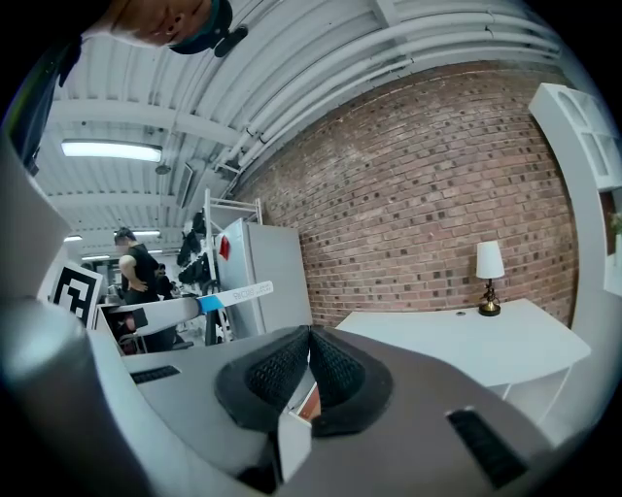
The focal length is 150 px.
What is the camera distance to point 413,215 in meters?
0.82

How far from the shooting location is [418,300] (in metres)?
0.82

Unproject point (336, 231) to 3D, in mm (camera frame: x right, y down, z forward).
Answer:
(203, -142, 1159)

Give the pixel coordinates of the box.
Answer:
(233, 292)

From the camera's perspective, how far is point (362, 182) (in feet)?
3.33

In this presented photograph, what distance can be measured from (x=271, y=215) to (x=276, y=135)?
866 mm

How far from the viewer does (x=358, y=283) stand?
42.12 inches

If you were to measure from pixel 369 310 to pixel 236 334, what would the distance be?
42.60 inches

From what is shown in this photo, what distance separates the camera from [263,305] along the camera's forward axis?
898 mm

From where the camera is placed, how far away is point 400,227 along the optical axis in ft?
2.88

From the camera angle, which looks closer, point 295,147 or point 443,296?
point 443,296

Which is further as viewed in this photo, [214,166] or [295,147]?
[214,166]

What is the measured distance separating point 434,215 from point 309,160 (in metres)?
1.15

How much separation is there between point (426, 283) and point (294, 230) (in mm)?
1081

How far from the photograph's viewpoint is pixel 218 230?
1.23 meters

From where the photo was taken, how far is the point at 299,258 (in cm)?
127.3

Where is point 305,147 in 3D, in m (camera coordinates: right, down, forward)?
(-0.057, -1.036, 1.312)

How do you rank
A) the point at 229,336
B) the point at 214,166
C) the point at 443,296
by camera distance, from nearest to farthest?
the point at 443,296 < the point at 229,336 < the point at 214,166
